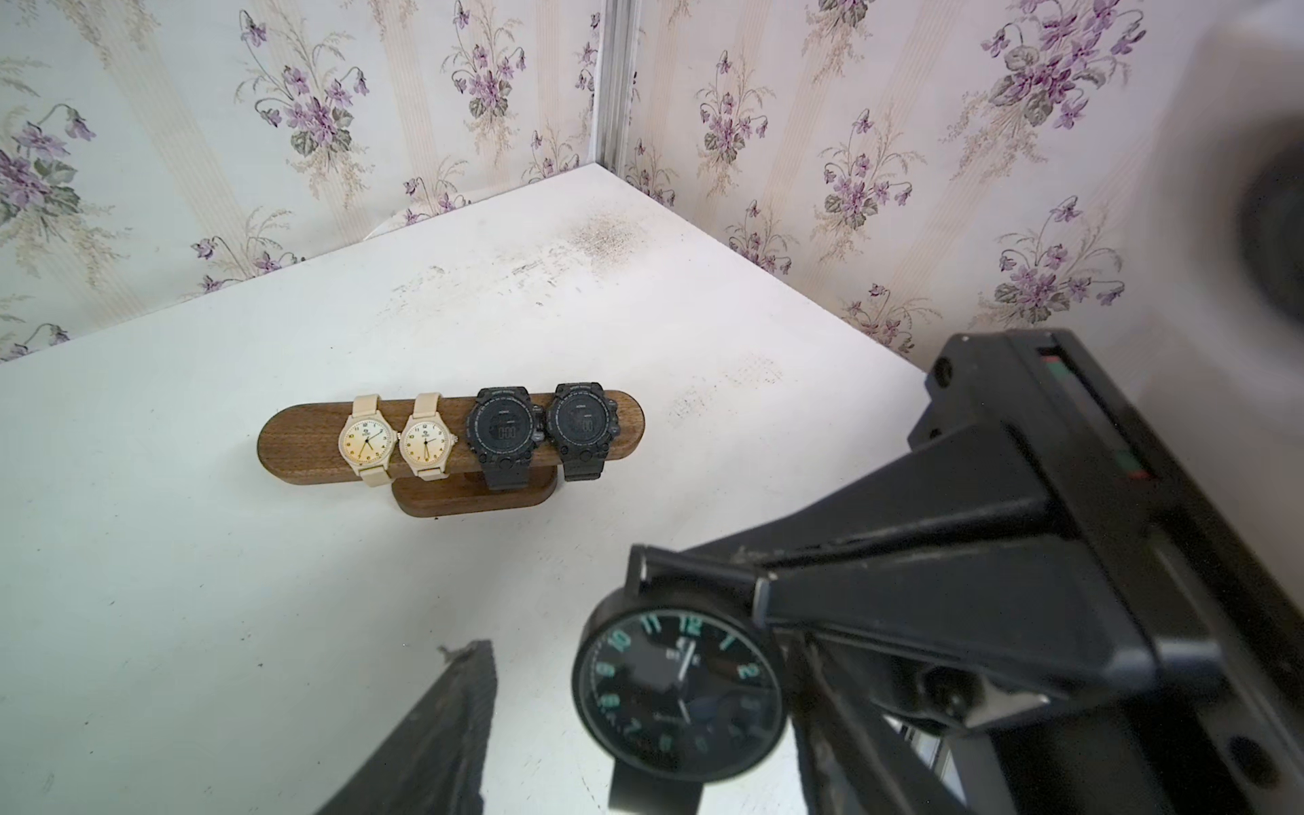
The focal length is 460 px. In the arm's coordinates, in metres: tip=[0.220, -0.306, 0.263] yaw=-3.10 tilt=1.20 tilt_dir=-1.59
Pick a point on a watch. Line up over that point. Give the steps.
Watch: pixel (681, 682)
Spot straight below the gripper: (644, 660)
Offset right in the image ~ 0.007 m
Offset up in the image ~ -0.005 m
Image right, in the arm's axes = (cos(yaw), sin(yaw)) = (cos(-3.10), sin(-3.10)) = (-0.999, -0.042)
Image up, in the arm's axes = (-sin(yaw), cos(yaw)) = (0.042, -0.999)
Move = offset right * image right + offset up * image up = 0.007 * (-0.999, -0.042) + (-0.005) * (0.042, -0.999) = (-0.007, 0.005) m
Goal = tip + move = (0.220, -0.306) + (-0.007, 0.005) = (0.213, -0.301) m
Length of the move = sqrt((-0.007)**2 + 0.005**2) = 0.009 m
Lined up before moving (within 0.02 m)? 0.009 < 0.02, so yes
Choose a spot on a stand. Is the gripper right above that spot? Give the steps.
Stand: pixel (297, 438)
Spot straight below the gripper: (644, 660)
Offset right in the image ~ -0.203 m
Offset up in the image ~ 0.157 m
Image right, in the arm's axes = (cos(yaw), sin(yaw)) = (cos(-3.10), sin(-3.10)) = (-0.999, -0.042)
Image up, in the arm's axes = (-sin(yaw), cos(yaw)) = (0.042, -0.999)
Move = offset right * image right + offset up * image up = -0.203 * (-0.999, -0.042) + 0.157 * (0.042, -0.999) = (0.209, -0.148) m
Goal = tip + move = (0.220, -0.306) + (0.209, -0.148) = (0.429, -0.454) m
Length of the move = sqrt(0.209**2 + (-0.148)**2) = 0.256 m
Lined up (within 0.02 m)? 0.256 >= 0.02, so no
